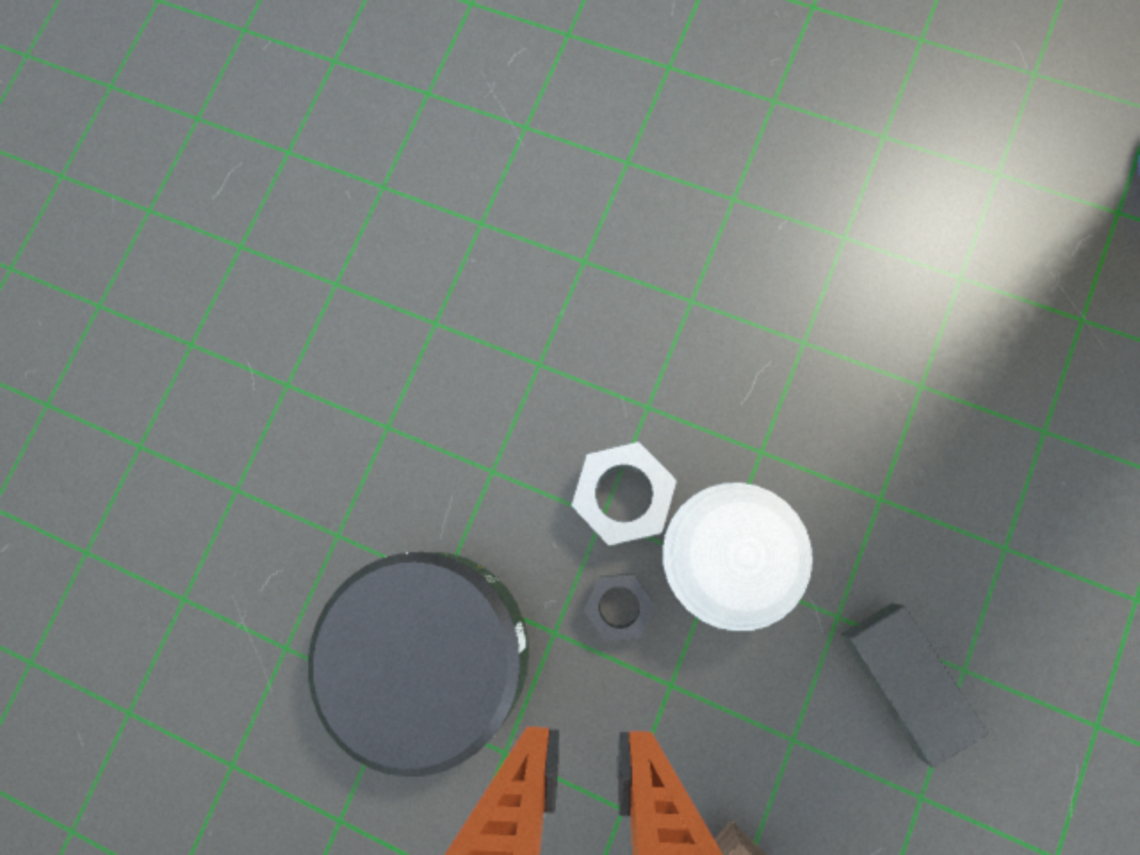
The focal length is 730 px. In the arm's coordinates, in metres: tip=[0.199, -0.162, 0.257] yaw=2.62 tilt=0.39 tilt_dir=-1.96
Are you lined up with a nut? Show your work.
Nut: pixel (608, 627)
Going straight down, the gripper lands at: (609, 646)
Offset right in the picture ≈ 0.000 m
Offset up in the picture ≈ 0.009 m
Picture right, in the arm's axes = (cos(yaw), sin(yaw)) = (cos(2.62), sin(2.62)) = (-0.867, 0.498)
Picture up, in the arm's axes = (-sin(yaw), cos(yaw)) = (-0.498, -0.867)
Move = offset right × picture right + offset up × picture up = 0.000 × (-0.867, 0.498) + 0.009 × (-0.498, -0.867) = (-0.004, -0.008) m
Target = tip + move = (0.199, -0.162) + (-0.004, -0.008) = (0.195, -0.170) m
Distance to move = √((-0.004)² + (-0.008)²) = 0.009 m
Lined up (within 0.02 m)? 0.009 < 0.02, so yes
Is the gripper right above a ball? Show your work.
Ball: pixel (738, 556)
Going straight down, the gripper lands at: (609, 646)
Offset right in the picture ≈ 0.046 m
Offset up in the picture ≈ 0.040 m
Picture right, in the arm's axes = (cos(yaw), sin(yaw)) = (cos(2.62), sin(2.62)) = (-0.867, 0.498)
Picture up, in the arm's axes = (-sin(yaw), cos(yaw)) = (-0.498, -0.867)
Move = offset right × picture right + offset up × picture up = 0.046 × (-0.867, 0.498) + 0.040 × (-0.498, -0.867) = (-0.060, -0.012) m
Target = tip + move = (0.199, -0.162) + (-0.060, -0.012) = (0.139, -0.174) m
Distance to move = √((-0.060)² + (-0.012)²) = 0.061 m
Lined up (within 0.02 m)? 0.061 ≥ 0.02, so no
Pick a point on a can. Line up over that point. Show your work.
Can: pixel (417, 661)
Going straight down, the gripper lands at: (609, 646)
Offset right in the picture ≈ -0.073 m
Offset up in the picture ≈ -0.004 m
Picture right, in the arm's axes = (cos(yaw), sin(yaw)) = (cos(2.62), sin(2.62)) = (-0.867, 0.498)
Picture up, in the arm's axes = (-sin(yaw), cos(yaw)) = (-0.498, -0.867)
Move = offset right × picture right + offset up × picture up = -0.073 × (-0.867, 0.498) + (-0.004) × (-0.498, -0.867) = (0.065, -0.033) m
Target = tip + move = (0.199, -0.162) + (0.065, -0.033) = (0.264, -0.195) m
Distance to move = √(0.065² + (-0.033)²) = 0.073 m
Lined up to begin with (within 0.02 m)? 0.073 ≥ 0.02, so no
